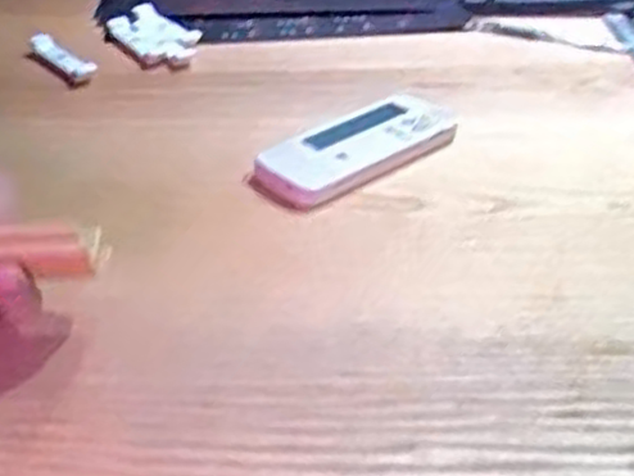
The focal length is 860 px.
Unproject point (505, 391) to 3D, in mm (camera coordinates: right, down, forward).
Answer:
(92, 76, 431)

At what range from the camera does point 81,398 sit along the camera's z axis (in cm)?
42.8

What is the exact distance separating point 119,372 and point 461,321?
0.606 ft

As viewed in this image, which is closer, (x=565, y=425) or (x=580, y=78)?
(x=565, y=425)

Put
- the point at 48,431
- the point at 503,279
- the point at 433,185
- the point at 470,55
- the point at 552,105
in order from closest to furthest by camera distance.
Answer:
the point at 48,431
the point at 503,279
the point at 433,185
the point at 552,105
the point at 470,55

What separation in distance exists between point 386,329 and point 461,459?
8.9cm

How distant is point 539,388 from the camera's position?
0.43 m

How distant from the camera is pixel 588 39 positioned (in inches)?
31.24

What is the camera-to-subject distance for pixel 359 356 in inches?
17.66

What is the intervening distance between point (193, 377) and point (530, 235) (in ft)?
0.78

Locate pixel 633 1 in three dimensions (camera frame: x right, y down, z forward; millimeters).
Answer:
(311, -233, 865)

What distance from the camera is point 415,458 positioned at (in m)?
0.40

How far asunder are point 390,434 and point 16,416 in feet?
0.60

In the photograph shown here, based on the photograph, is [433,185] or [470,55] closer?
[433,185]

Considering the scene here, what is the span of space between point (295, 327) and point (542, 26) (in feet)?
1.57

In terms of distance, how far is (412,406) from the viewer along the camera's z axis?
0.42 metres

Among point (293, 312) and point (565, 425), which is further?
point (293, 312)

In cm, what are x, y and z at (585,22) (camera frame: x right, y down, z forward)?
(24.7, -19.8, 80.4)

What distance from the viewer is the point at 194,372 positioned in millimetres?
443

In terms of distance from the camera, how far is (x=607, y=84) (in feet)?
2.36

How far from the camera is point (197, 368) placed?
445 millimetres

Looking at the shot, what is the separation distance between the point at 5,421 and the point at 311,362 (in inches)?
6.05

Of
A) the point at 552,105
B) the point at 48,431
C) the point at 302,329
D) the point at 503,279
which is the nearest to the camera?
the point at 48,431
